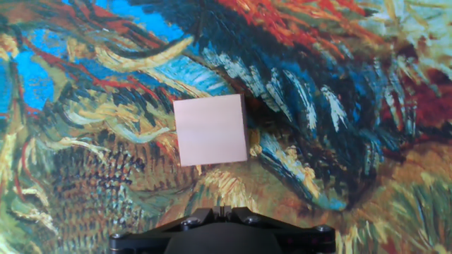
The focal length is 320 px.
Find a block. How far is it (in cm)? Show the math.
Position in the image: (210, 130)
Edges: (177, 134), (245, 127)
Apparent span = sqrt((245 - 177)**2 + (134 - 127)**2) = 68 px
Physical span ~ 6.1 cm
Depth = focal length * physical span / apparent span = 320 * 6.1 / 68 = 28.7 cm
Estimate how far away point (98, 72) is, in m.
0.34
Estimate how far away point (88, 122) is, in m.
0.34
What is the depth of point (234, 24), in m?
0.32
